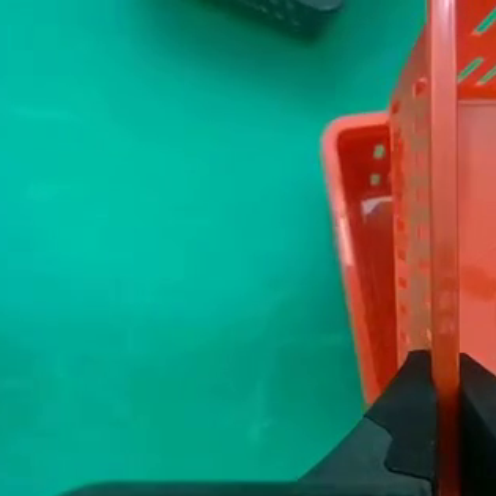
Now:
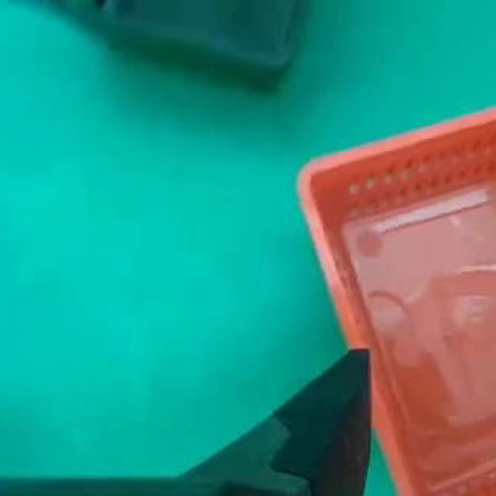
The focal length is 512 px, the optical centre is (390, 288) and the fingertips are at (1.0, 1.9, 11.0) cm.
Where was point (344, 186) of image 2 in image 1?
[369, 149]
